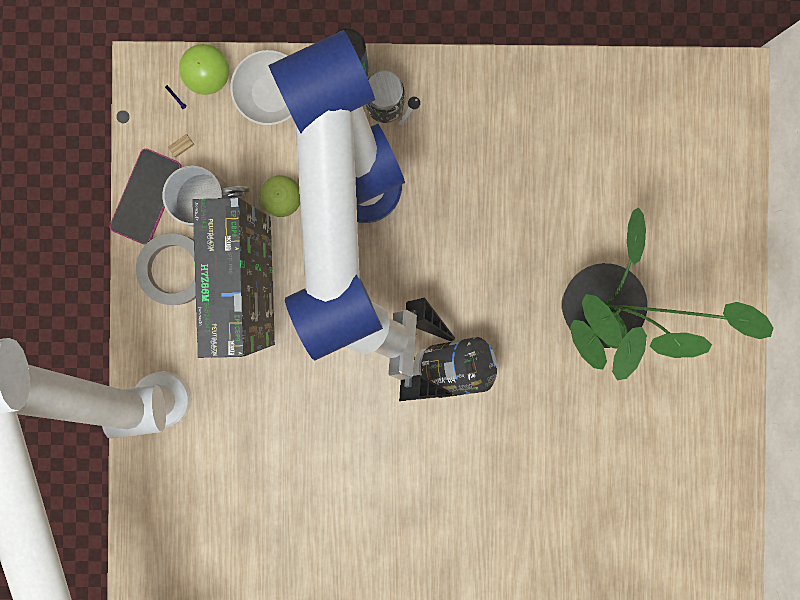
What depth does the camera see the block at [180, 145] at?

1.37 meters

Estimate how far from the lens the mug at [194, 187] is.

1.38 meters

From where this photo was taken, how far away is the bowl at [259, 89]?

1.38 meters

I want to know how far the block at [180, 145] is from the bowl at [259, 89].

0.15 meters

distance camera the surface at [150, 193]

1.38 meters

